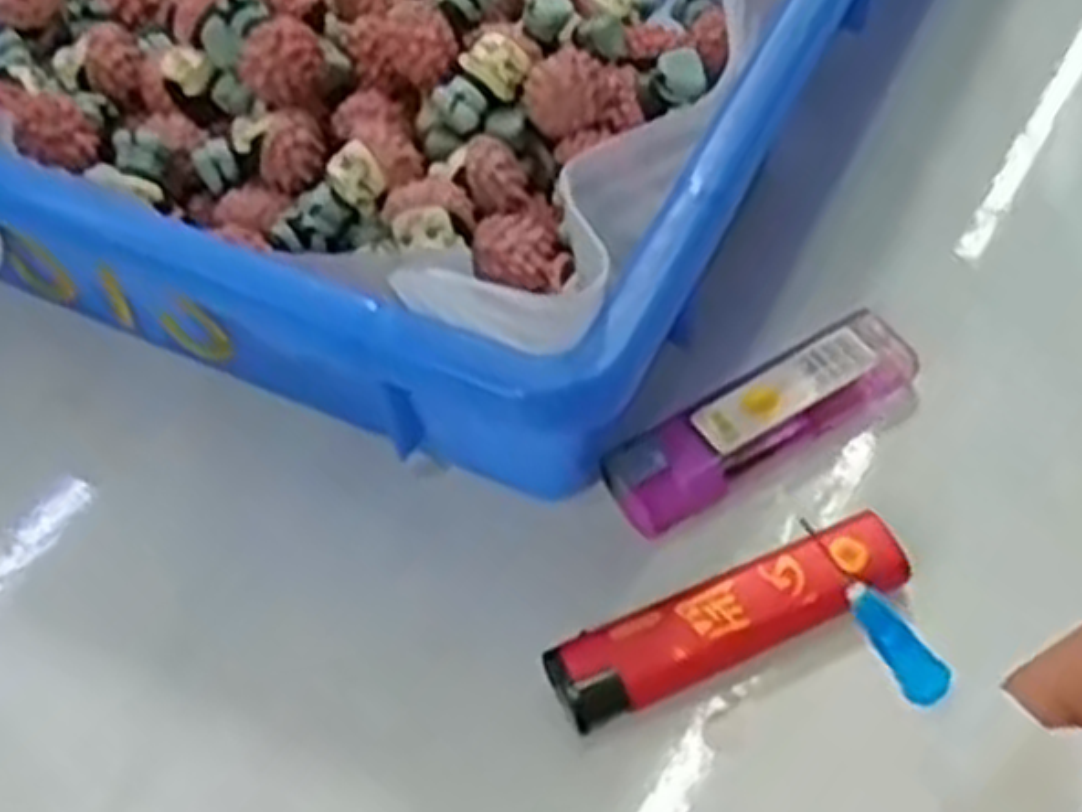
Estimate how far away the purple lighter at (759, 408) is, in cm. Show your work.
Opposite edges: (616, 502), (905, 341)
Actual size ≈ 7.6 cm
Size in pixels = √((905 − 616)² + (502 − 341)²) = 331 px
Focal length ≈ 1410 px
Distance from the camera = focal length × actual size / size in pixels = 1410 × 7.6 / 331 = 32.4 cm
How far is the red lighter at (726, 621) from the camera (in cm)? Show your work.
Opposite edges: (556, 696), (901, 545)
Actual size ≈ 7.9 cm
Size in pixels = √((901 − 556)² + (696 − 545)²) = 377 px
Distance from the camera = focal length × actual size / size in pixels = 1410 × 7.9 / 377 = 29.5 cm
